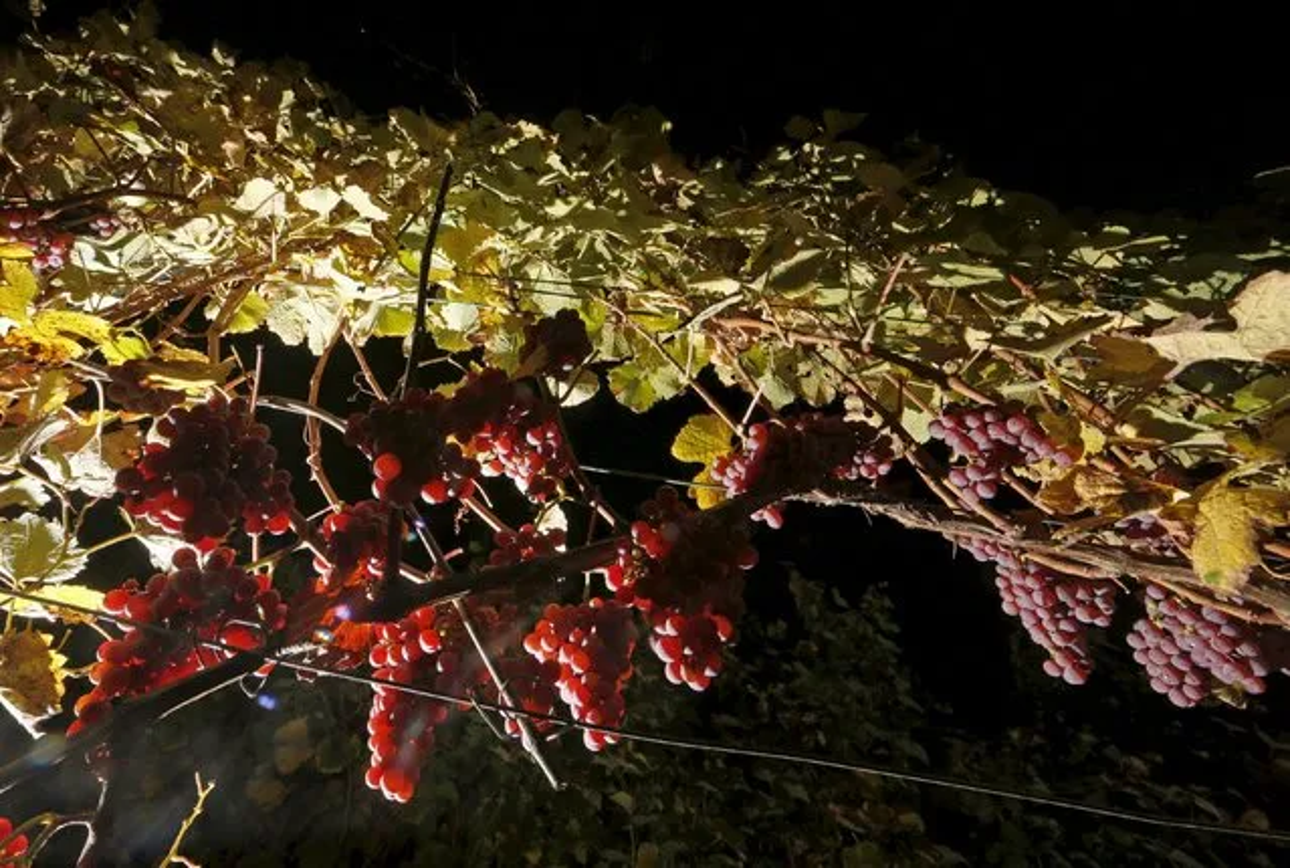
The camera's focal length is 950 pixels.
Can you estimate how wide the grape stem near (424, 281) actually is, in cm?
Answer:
Around 0.8 cm across.
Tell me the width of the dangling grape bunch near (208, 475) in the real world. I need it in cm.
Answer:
The dangling grape bunch near (208, 475): about 11.6 cm.
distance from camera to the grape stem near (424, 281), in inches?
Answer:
Depth: 26.1 in.
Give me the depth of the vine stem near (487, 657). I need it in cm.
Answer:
I'd say 73.7 cm.
